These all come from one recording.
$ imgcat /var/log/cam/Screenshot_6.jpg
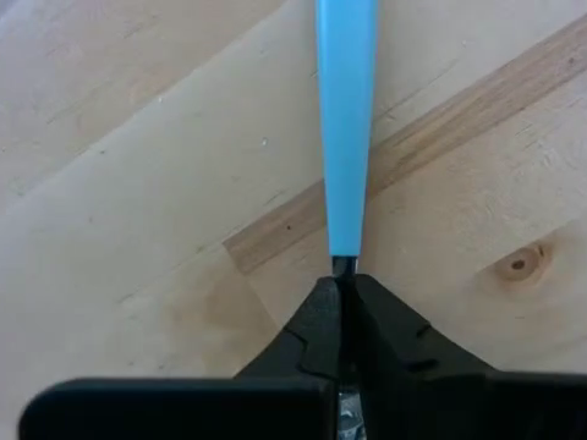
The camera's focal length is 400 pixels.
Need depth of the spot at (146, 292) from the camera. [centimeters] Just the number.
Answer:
11.9
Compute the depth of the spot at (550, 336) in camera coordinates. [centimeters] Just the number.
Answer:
10.5
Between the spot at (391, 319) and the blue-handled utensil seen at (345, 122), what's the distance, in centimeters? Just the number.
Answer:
4.8
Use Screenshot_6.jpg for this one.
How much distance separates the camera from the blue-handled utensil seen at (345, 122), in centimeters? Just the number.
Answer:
9.7
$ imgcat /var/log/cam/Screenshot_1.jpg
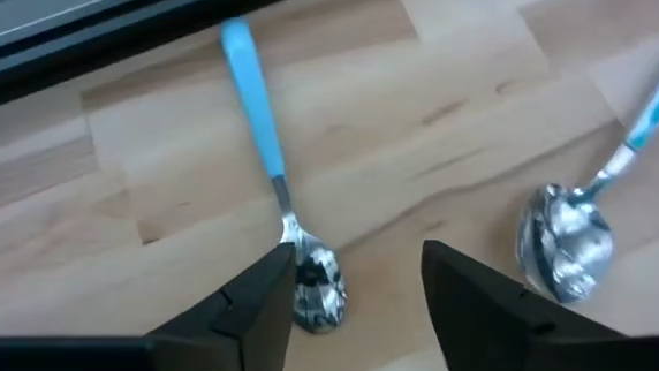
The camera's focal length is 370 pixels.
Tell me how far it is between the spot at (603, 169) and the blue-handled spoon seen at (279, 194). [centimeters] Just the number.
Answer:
15.0
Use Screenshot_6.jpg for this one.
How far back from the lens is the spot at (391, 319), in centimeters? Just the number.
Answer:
7.7
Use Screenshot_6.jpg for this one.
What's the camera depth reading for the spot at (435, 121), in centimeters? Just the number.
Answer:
10.1
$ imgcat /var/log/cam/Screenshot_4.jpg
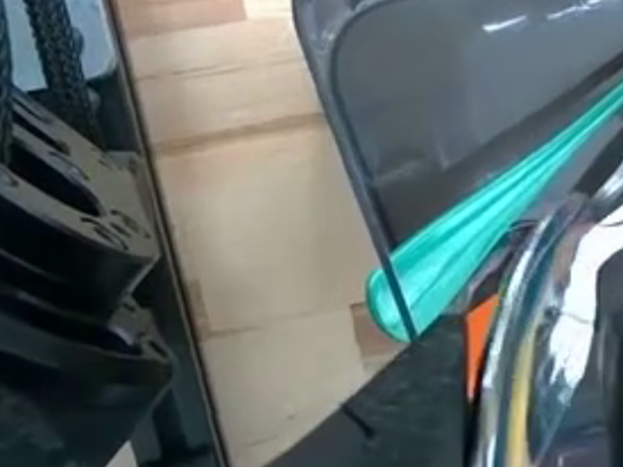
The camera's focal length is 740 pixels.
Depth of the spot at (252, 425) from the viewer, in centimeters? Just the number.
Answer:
23.4
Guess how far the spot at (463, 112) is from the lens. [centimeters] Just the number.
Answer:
22.4
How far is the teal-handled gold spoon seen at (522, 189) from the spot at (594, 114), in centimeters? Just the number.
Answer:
3.4
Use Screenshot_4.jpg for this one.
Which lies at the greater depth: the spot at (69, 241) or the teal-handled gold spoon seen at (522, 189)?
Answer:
teal-handled gold spoon seen at (522, 189)
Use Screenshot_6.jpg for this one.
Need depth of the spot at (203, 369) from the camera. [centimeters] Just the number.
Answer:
12.0
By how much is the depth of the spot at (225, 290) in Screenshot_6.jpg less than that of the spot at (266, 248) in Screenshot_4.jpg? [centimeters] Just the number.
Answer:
11.3
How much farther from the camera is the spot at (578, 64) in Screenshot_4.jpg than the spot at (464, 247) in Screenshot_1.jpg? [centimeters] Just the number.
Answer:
5.6
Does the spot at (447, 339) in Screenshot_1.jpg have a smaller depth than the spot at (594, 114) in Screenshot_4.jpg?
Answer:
yes
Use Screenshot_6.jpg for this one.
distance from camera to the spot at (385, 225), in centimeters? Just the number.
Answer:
10.7
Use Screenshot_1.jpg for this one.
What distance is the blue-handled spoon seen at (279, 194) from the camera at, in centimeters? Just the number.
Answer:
17.1
